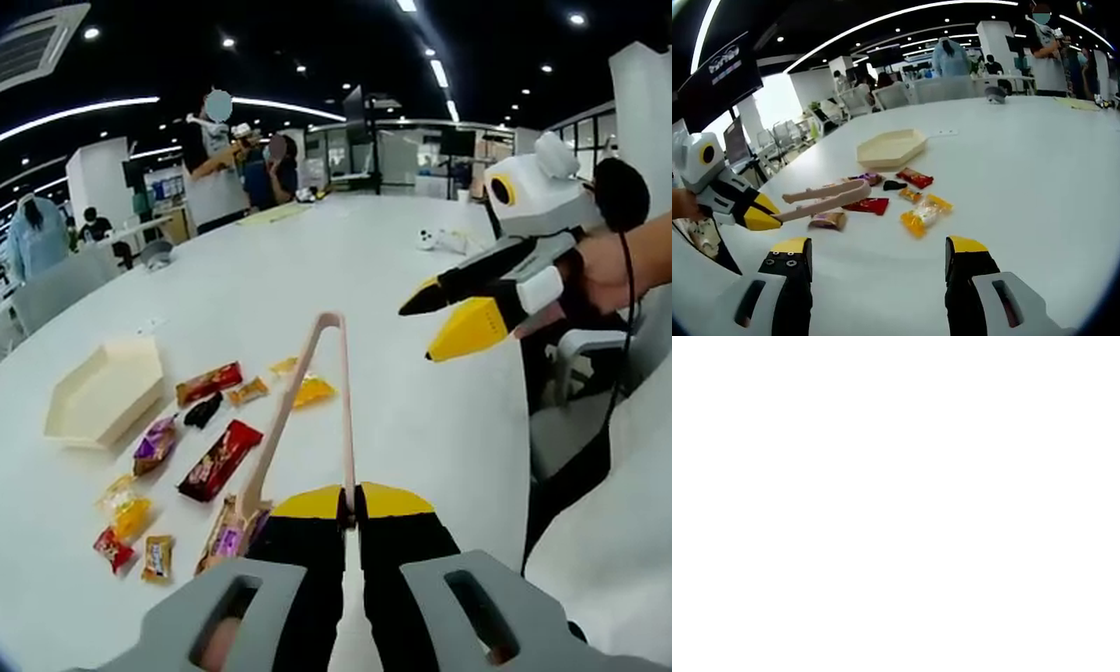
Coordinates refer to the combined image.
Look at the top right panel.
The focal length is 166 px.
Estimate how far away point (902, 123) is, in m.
0.727
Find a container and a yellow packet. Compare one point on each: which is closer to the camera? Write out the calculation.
Container: pixel (892, 149), depth ~ 50.3 cm
Yellow packet: pixel (923, 212), depth ~ 23.5 cm
Comparison: 23.5 < 50.3
Closer to the camera: yellow packet
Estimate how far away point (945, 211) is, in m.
0.237
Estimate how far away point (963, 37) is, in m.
4.399
